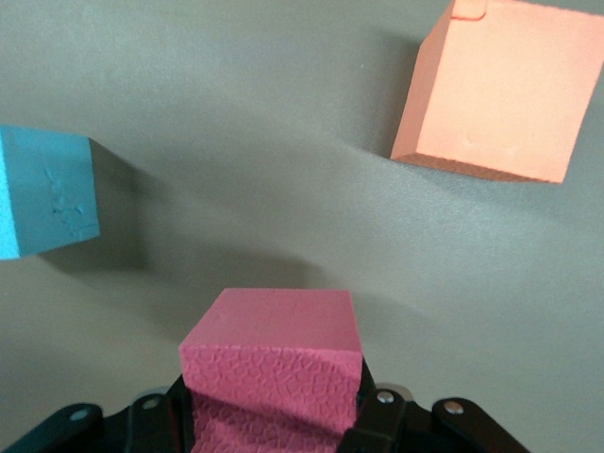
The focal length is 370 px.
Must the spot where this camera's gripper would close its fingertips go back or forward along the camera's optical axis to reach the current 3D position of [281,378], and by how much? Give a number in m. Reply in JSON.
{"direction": "back", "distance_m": 0.046}

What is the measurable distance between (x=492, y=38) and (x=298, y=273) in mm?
145

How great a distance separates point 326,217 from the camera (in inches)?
8.21

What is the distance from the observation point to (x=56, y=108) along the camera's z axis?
21.0 centimetres

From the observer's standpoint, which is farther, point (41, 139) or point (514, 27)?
point (41, 139)

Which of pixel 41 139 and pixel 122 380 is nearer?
pixel 41 139

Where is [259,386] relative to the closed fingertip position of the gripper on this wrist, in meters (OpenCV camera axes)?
(-0.004, -0.008, -0.045)

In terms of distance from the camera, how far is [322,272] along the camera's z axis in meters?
0.213

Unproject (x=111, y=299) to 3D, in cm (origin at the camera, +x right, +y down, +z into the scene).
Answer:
(-11.9, 4.4, 22.4)

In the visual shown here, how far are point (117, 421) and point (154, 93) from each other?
167 millimetres

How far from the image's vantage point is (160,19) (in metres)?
0.199

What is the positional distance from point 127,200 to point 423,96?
0.171m

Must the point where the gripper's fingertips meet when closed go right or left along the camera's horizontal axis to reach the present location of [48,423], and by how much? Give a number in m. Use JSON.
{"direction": "left", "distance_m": 0.061}

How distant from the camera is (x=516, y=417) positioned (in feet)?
0.713

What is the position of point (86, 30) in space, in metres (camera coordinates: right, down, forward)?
(-0.122, -0.111, 0.202)

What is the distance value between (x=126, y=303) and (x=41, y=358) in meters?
0.071

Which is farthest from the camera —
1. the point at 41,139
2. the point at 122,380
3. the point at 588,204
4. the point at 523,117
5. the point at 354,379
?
the point at 122,380

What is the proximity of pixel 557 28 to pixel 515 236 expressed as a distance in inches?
4.24

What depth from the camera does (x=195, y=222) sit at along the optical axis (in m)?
0.214

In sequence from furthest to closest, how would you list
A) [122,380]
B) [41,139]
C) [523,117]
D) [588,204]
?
[122,380] → [588,204] → [41,139] → [523,117]

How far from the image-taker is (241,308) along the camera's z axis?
147 mm

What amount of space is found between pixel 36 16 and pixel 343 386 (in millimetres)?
250

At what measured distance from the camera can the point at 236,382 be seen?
11.8 cm

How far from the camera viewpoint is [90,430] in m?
0.100

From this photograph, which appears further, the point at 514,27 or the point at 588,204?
the point at 588,204

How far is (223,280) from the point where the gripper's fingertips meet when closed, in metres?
0.072

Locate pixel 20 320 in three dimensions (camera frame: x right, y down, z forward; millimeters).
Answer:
(-181, 59, 230)
